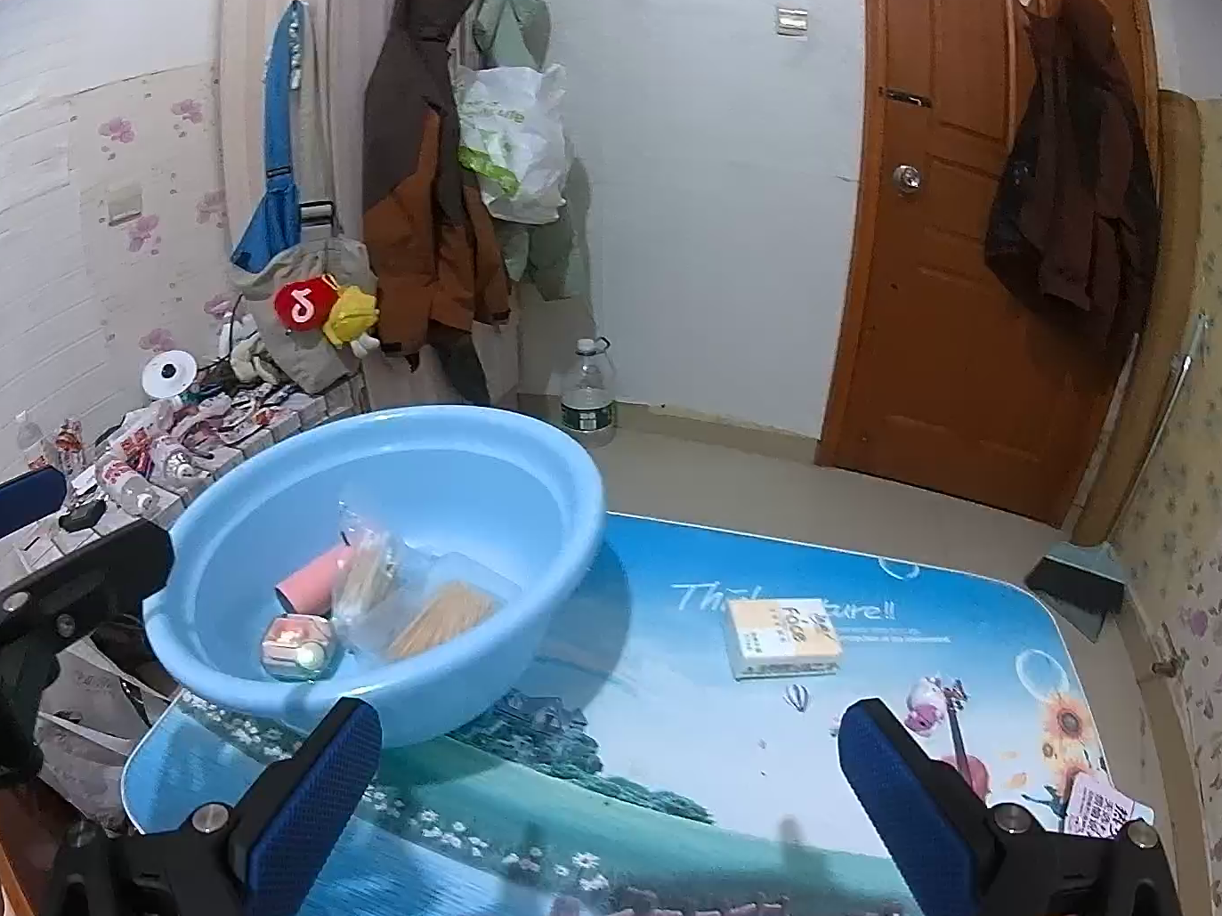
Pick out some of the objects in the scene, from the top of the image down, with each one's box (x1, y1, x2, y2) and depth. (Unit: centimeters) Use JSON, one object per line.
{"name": "white plastic bag", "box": [457, 65, 569, 224], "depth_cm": 87.8}
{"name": "clear plastic water jug", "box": [560, 336, 618, 448], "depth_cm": 160.6}
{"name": "white tape roll", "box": [142, 350, 198, 400], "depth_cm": 87.8}
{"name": "light blue plastic basin", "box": [144, 406, 605, 746], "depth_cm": 34.2}
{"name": "pink cylinder", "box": [276, 540, 350, 616], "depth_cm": 31.1}
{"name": "small yellow box", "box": [724, 598, 841, 680], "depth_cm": 29.3}
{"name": "small round container", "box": [261, 614, 338, 681], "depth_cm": 27.0}

